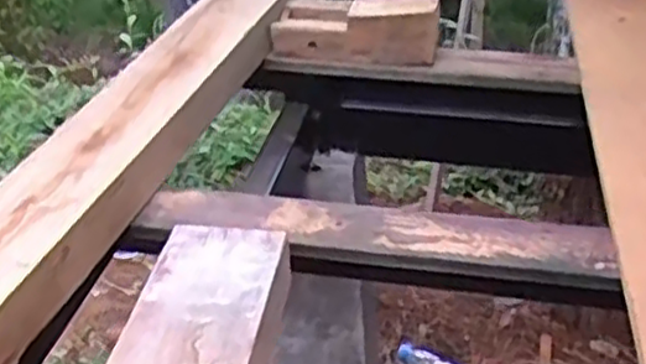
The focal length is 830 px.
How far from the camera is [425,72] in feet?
4.531

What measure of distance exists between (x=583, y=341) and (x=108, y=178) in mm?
1498

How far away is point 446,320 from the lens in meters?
2.078

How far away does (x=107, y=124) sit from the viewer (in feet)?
3.476

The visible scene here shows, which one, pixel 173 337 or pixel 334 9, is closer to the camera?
pixel 173 337

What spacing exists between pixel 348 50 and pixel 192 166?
1565mm

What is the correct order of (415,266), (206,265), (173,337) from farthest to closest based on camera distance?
(415,266) > (206,265) > (173,337)

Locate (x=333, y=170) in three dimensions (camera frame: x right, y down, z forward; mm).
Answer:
(19, -21, 1474)

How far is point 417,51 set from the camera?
1358mm

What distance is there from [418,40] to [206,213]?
1.695 ft

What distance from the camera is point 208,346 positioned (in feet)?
2.419

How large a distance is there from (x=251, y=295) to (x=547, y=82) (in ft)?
2.420

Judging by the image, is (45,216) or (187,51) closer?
(45,216)

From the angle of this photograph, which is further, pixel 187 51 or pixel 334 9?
pixel 334 9

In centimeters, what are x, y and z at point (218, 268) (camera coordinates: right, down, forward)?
(-10.5, 8.6, 83.3)

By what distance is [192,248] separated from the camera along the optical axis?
0.861 m

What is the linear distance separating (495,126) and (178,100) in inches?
22.57

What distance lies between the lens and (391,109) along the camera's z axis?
4.668 ft

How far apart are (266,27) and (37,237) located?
627 millimetres

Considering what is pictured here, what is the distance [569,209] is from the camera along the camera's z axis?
1.984 meters

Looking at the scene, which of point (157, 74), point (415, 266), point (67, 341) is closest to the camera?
point (415, 266)

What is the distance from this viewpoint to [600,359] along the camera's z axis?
2.023 metres

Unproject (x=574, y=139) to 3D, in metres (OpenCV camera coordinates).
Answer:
(0.420, -0.071, 1.375)
